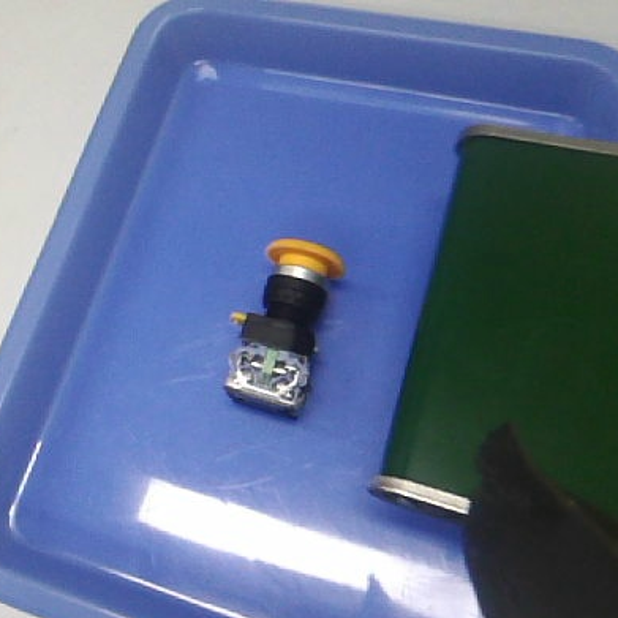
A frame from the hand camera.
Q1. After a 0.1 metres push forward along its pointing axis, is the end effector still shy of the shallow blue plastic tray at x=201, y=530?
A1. Yes

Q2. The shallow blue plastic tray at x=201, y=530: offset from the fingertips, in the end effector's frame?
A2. Right 0.002 metres, then down 0.128 metres, then forward 0.202 metres

